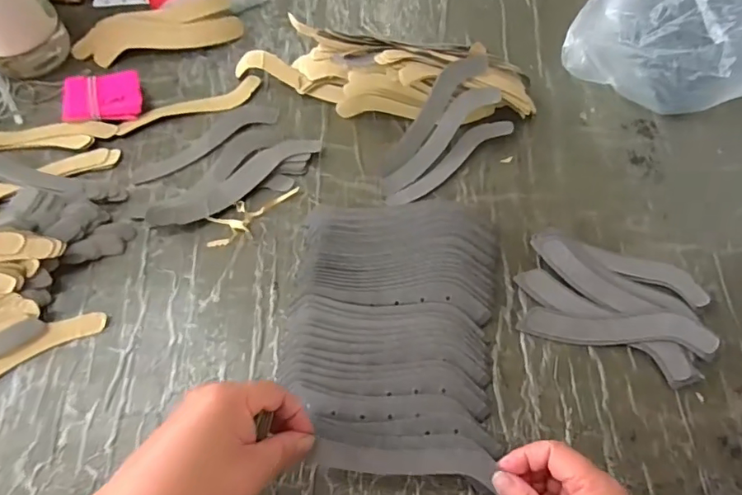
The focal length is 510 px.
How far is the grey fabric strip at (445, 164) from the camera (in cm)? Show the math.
Endpoints: (391, 204), (505, 120)
True size ~ 13.8 cm
Size in pixels = sqrt((505 - 391)**2 + (204 - 120)**2) = 142 px
Depth = focal length * true size / size in pixels = 510 * 13.8 / 142 = 49.6 cm
